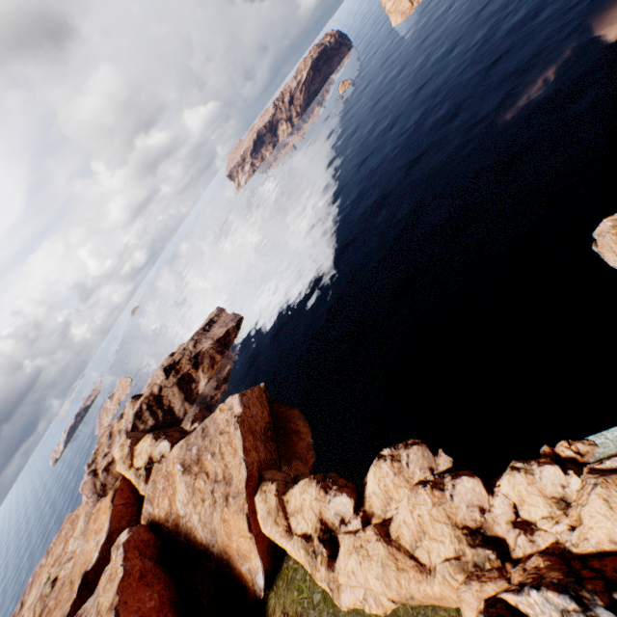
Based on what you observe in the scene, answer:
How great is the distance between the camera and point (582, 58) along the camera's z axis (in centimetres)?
3891

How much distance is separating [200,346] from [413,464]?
2369 inches

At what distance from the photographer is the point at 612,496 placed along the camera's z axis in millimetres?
15852

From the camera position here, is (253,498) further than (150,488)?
No

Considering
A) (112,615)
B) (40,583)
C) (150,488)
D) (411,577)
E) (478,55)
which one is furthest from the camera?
(40,583)

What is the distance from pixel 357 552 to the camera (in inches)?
976

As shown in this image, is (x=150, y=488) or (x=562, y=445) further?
(x=150, y=488)

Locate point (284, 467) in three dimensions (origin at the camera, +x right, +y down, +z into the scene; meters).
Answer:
(-3.14, 21.06, 40.97)

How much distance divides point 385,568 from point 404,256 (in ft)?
117

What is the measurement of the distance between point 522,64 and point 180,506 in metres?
84.5

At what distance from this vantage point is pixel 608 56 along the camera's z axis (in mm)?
36062

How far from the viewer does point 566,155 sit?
1319 inches

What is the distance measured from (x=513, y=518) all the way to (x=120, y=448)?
7177 cm

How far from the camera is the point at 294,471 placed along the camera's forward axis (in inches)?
1545

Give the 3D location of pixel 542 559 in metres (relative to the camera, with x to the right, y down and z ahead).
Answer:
(12.56, 13.50, 16.58)

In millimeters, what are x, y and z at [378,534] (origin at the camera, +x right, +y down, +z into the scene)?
(5607, 18137, 24750)

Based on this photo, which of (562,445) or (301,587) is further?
(301,587)

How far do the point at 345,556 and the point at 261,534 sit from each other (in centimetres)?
1171

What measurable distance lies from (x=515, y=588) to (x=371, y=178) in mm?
65045

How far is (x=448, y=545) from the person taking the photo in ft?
69.4

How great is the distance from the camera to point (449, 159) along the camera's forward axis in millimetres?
48625

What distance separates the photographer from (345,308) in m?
48.8

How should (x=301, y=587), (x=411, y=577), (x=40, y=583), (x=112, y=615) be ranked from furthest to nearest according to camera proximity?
(x=40, y=583) > (x=112, y=615) > (x=301, y=587) > (x=411, y=577)
